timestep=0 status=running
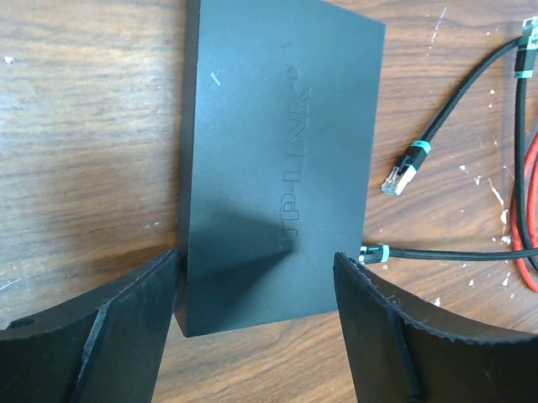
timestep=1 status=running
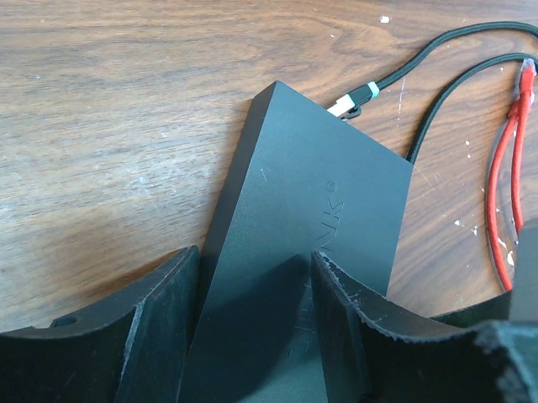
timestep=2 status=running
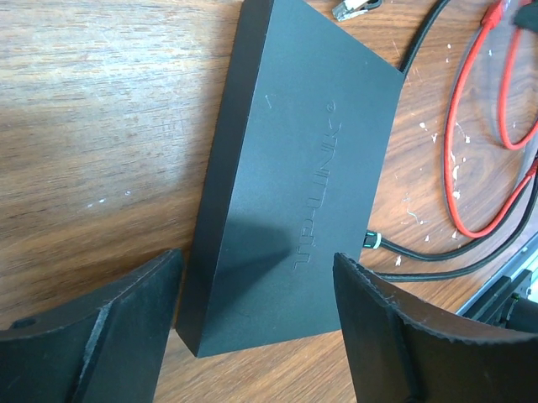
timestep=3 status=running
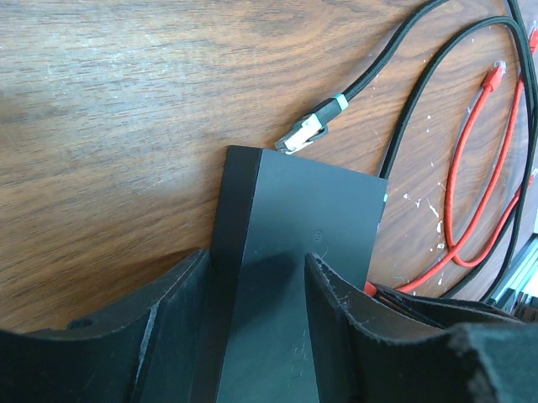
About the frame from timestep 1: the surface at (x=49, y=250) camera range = 12.5 centimetres
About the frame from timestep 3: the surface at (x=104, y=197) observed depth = 11.9 centimetres
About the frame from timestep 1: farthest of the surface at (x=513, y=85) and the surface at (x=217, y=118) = the surface at (x=513, y=85)
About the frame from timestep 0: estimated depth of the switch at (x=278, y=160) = 15.5 centimetres
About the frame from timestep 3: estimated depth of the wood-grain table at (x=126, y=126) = 12.0 centimetres
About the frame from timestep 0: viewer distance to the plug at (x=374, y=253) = 21.5 centimetres
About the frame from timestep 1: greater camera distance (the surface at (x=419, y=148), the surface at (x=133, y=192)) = the surface at (x=419, y=148)
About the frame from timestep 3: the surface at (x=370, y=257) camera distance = 19.6 centimetres
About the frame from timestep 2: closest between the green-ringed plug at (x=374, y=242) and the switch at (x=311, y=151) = the switch
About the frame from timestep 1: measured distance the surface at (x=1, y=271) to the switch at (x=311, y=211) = 12.4 centimetres
